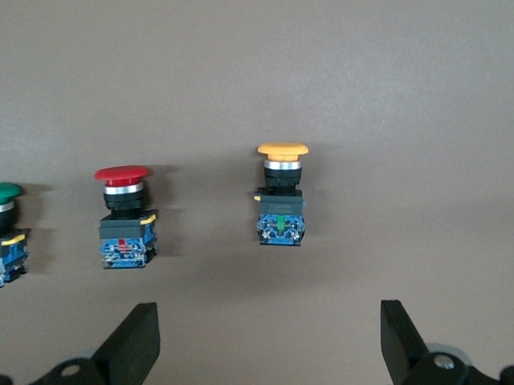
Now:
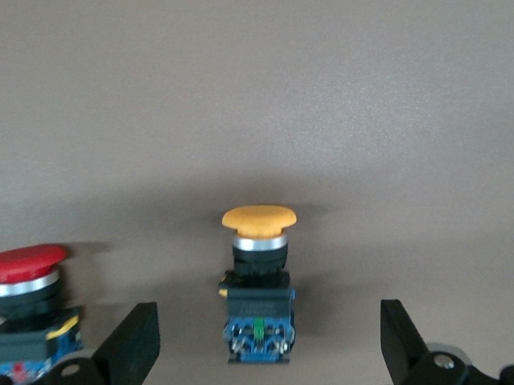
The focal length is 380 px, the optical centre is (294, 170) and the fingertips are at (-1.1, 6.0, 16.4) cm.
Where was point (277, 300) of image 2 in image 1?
[293, 204]
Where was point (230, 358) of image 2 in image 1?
[260, 242]
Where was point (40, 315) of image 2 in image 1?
[134, 209]
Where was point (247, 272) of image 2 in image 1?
[274, 184]
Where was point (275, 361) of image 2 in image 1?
[291, 244]
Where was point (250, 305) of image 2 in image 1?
[275, 206]
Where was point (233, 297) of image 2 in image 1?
[263, 201]
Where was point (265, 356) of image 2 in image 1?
[284, 241]
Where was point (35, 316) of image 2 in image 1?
[131, 209]
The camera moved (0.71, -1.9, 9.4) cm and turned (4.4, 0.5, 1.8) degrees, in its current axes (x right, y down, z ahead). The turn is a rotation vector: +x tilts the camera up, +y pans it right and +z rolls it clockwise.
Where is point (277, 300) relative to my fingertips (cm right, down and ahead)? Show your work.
Same point in image 1: (293, 204)
Lens distortion: small
With the camera's turn undone = (293, 204) rotated by (-4.4, -0.5, -1.8) degrees = (291, 234)
Shift in y = 234 − 300 = -66 px
Pixels from centre = 234 − 170 = 64 px
Depth = (focal length × move down − pixels from centre × move ahead) ÷ shift = (380 × (-1.9) − 64 × 9.4) ÷ (-66) = (-722 − 601.6) ÷ (-66) = -1323.6 ÷ (-66) = 20.1 cm
Right of the camera = (x − centre x) × depth ÷ focal length = (277 − 294) × 20.1 ÷ 380 = -0.9 cm
Down from the camera = (y − centre y) × depth ÷ focal length = (300 − 170) × 20.1 ÷ 380 = 6.9 cm
Offset = (right, down, depth) − fingertips = (-0.9, 6.9, 20.1) − (-1.1, 6.0, 16.4) = (0.2, 0.9, 3.7) cm
Between the fingers? no
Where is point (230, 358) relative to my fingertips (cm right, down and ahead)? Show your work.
Same point in image 1: (260, 242)
Lens distortion: small
With the camera's turn undone = (260, 242) rotated by (-4.4, -0.5, -1.8) degrees = (259, 274)
Shift in y = 274 − 358 = -84 px
Pixels from centre = 274 − 170 = 104 px
Depth = (focal length × move down − pixels from centre × move ahead) ÷ shift = (380 × (-1.9) − 104 × 9.4) ÷ (-84) = (-722 − 977.6) ÷ (-84) = -1699.6 ÷ (-84) = 20.2 cm
Right of the camera = (x − centre x) × depth ÷ focal length = (230 − 294) × 20.2 ÷ 380 = -3.4 cm
Down from the camera = (y − centre y) × depth ÷ focal length = (358 − 170) × 20.2 ÷ 380 = 10.0 cm
Offset = (right, down, depth) − fingertips = (-3.4, 10.0, 20.2) − (-1.1, 6.0, 16.4) = (-2.3, 4.0, 3.8) cm
Between the fingers? no
